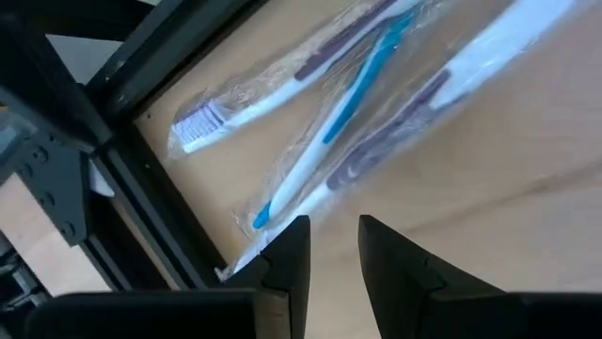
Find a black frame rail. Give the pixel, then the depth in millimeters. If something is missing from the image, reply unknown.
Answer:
<160, 235>, 165 mm
